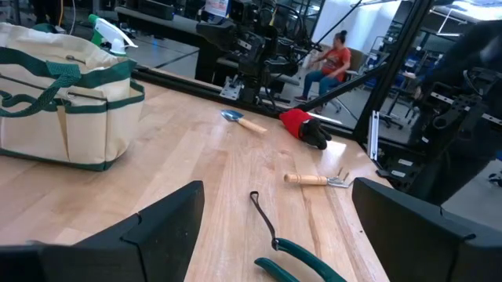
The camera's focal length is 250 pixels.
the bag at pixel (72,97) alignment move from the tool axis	20.0 centimeters to the left, then 1.1 centimeters up
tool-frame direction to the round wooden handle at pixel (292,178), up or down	down
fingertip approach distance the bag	16.7 centimeters
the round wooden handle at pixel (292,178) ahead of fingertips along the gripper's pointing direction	29.9 centimeters
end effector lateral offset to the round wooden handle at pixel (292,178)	5.7 centimeters to the right
